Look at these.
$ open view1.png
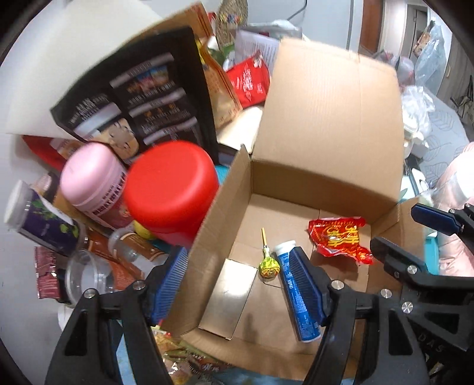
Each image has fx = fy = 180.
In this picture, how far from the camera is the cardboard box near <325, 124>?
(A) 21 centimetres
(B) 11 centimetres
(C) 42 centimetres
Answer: A
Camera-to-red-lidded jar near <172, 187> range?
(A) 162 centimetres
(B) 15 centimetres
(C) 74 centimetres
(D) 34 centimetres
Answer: B
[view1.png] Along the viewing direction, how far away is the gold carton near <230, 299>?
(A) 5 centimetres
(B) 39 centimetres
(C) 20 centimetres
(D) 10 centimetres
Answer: C
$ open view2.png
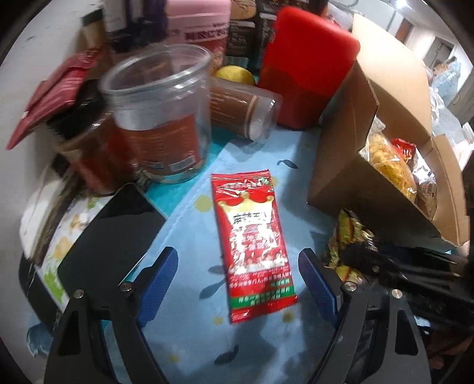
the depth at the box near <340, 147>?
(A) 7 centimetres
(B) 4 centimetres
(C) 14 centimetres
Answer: C
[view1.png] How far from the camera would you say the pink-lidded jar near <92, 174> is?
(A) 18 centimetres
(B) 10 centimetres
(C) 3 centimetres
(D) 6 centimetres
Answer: A
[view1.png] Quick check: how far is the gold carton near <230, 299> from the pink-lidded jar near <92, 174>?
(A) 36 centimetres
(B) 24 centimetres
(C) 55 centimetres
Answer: B
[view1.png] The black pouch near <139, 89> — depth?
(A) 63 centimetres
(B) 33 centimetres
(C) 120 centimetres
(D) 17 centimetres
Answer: D
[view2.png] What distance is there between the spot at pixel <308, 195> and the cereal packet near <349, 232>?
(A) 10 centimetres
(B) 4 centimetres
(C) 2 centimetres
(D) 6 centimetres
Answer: D
